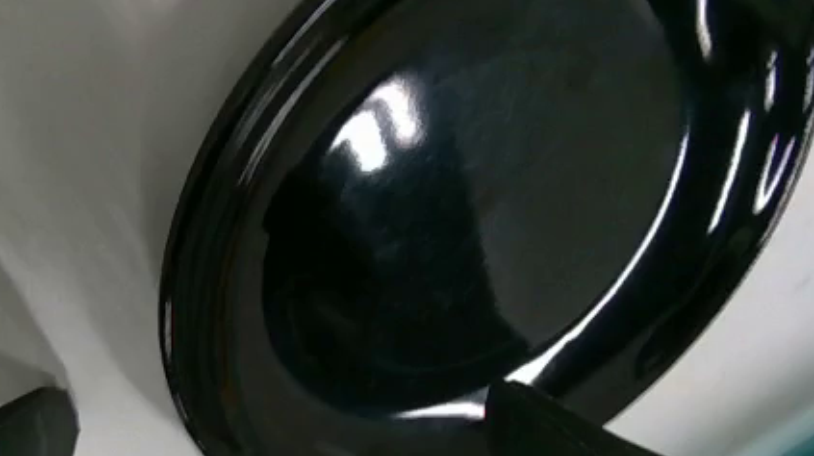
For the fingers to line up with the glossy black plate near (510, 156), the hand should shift 4.7 cm right.
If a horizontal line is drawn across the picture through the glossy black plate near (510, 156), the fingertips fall below it.
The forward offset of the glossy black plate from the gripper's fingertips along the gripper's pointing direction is 3.4 cm.
